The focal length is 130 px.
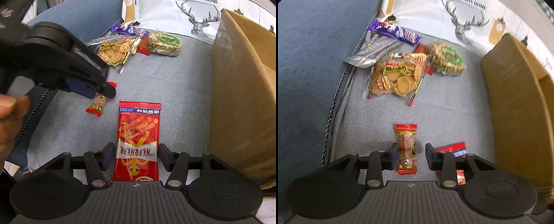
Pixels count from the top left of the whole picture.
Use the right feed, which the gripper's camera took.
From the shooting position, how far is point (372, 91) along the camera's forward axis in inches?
7.32

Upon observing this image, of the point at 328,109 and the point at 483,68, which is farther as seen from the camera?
the point at 483,68

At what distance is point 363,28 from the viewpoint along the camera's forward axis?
193mm

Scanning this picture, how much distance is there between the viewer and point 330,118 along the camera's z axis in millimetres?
138

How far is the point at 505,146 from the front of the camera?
19.2 cm

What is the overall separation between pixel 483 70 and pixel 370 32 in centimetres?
29.6

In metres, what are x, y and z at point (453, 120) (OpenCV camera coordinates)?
(0.072, 0.010, 0.216)

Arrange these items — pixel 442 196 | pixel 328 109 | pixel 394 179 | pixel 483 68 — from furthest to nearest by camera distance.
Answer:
pixel 483 68, pixel 394 179, pixel 328 109, pixel 442 196

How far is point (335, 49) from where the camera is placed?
0.112m

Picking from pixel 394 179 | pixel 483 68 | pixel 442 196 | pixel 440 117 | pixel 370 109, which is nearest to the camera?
pixel 442 196

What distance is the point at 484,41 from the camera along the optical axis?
36.6cm

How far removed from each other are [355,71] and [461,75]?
22.3 cm

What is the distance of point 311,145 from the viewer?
93 millimetres

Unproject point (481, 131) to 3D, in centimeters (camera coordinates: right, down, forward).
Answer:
(13.7, 3.2, 22.5)

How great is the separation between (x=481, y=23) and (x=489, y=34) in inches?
2.12

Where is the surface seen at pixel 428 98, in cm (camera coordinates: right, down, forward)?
(2.8, -2.9, 22.0)

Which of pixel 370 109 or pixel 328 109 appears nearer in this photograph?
pixel 328 109

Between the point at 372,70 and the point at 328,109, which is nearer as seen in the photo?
the point at 328,109

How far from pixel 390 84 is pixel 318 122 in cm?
12.1

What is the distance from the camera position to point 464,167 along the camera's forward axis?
88 mm

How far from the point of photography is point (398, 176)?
16.0cm

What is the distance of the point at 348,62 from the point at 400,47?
143mm

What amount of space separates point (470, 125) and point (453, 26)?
34.7 centimetres
